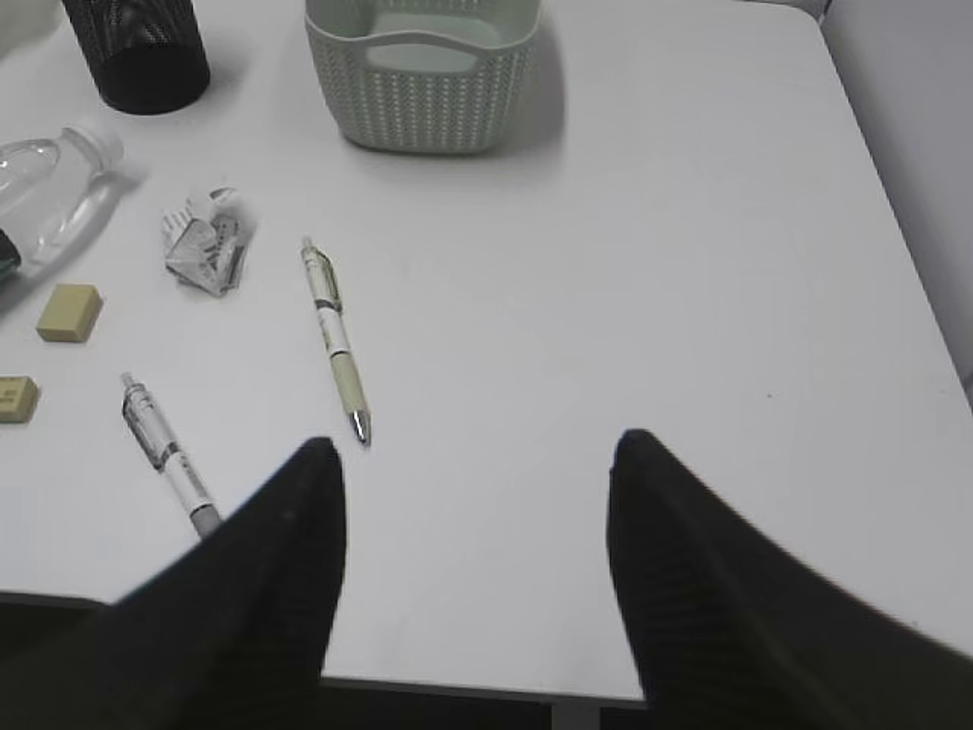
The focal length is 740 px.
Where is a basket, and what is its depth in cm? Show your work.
Location: (417, 75)
Edges: (318, 76), (526, 76)
Apparent size = 526 − 318 = 208 px
True size ≈ 13.0 cm
Distance = focal length × true size ÷ apparent size = 740 × 13.0 ÷ 208 = 46.2 cm
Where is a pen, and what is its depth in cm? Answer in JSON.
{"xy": [320, 269], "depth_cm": 43.7}
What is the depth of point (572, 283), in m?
0.45
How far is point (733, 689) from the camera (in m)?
0.07
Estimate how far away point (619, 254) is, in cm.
47.1
